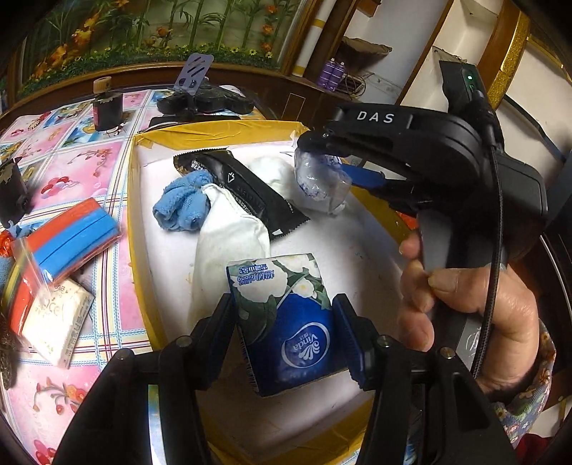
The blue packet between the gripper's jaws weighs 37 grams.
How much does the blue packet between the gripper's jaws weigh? It weighs 37 grams.
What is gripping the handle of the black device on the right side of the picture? A human hand
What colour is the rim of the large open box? Yellow
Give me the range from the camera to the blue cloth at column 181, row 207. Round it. 0.15 m
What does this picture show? A hand holds a black gripper over an open box containing several small items, on a table with a colourful patterned cover.
